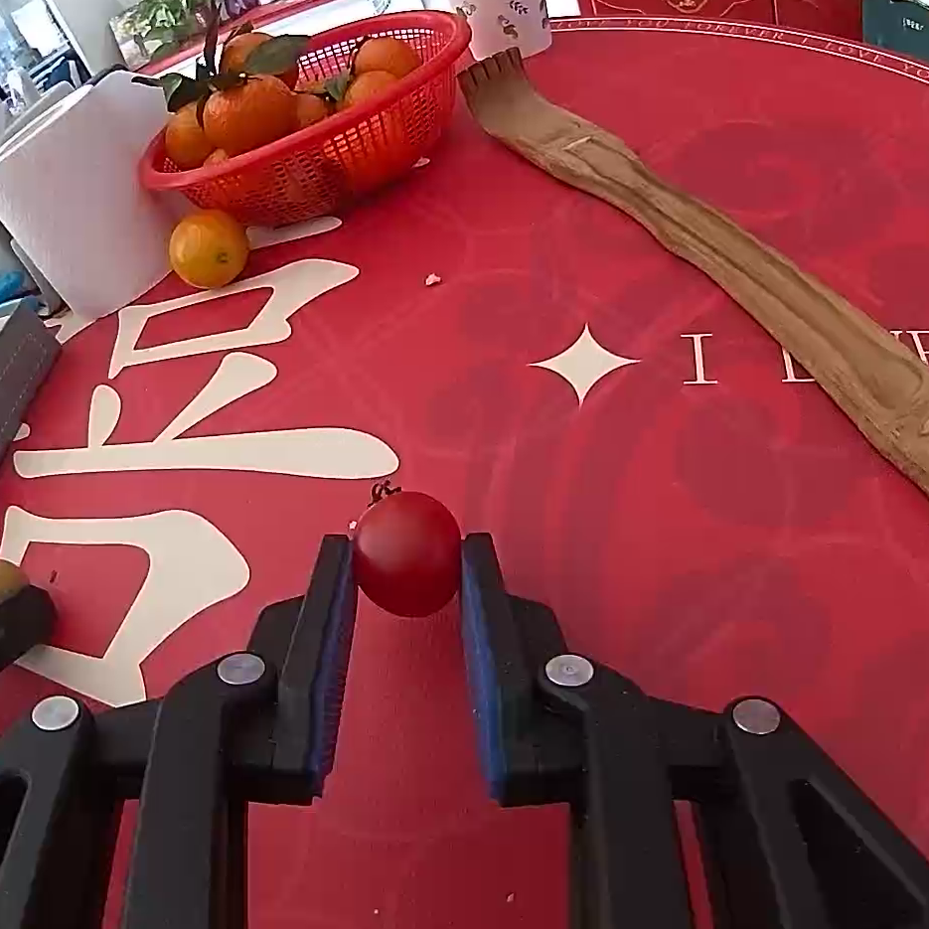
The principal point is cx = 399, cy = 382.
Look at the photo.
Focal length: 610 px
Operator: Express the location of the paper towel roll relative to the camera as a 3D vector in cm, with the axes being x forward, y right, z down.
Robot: (23.3, -15.5, -9.5)
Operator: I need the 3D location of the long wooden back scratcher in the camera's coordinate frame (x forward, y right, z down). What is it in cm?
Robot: (11.2, 11.6, 0.1)
